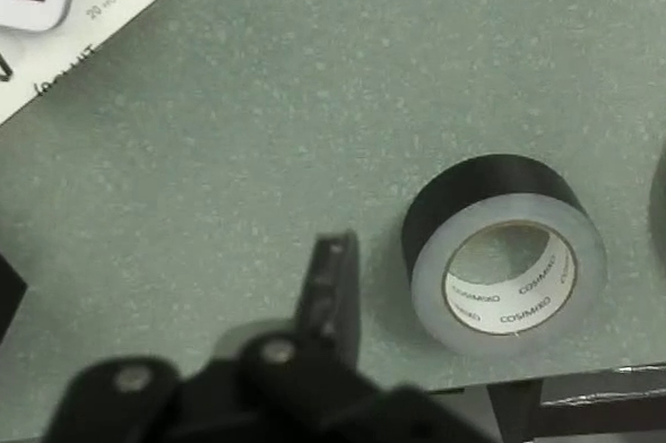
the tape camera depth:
21 inches
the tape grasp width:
4 inches
